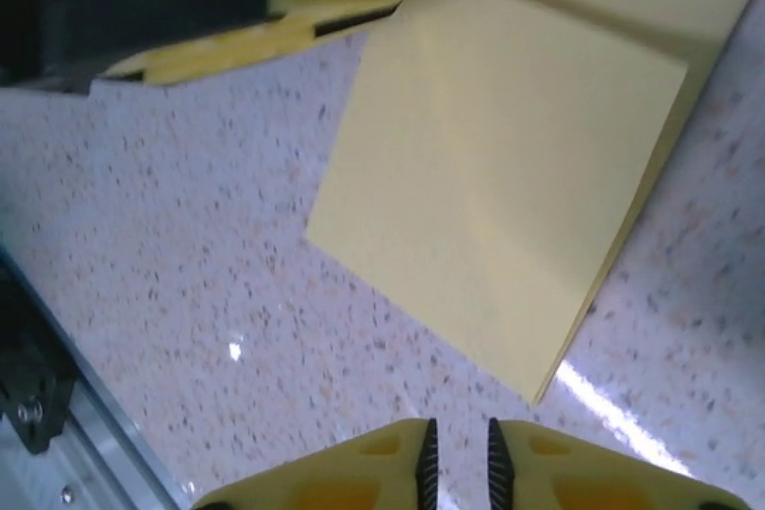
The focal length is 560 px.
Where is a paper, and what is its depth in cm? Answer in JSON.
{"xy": [502, 125], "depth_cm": 14.7}
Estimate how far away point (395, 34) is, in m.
0.16
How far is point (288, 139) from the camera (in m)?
0.19
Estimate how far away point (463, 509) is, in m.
0.17
